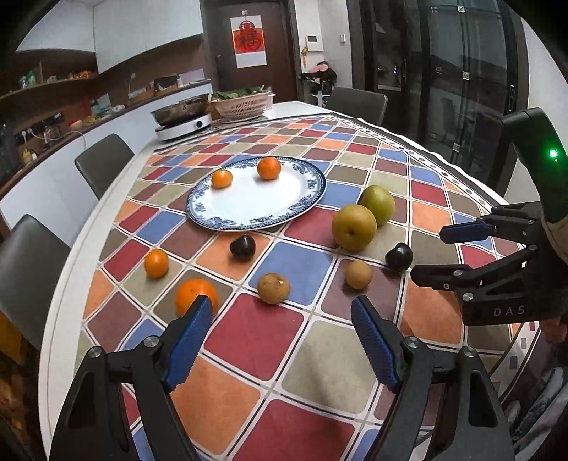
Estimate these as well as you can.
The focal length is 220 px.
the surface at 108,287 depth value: 8.7 inches.
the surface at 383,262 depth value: 8.5 inches.
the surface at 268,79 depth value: 76.8 inches.
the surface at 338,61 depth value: 62.3 inches.
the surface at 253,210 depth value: 11.8 inches.
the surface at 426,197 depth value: 11.7 inches.
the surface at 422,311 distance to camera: 6.6 inches.
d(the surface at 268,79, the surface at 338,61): 31.4 inches.
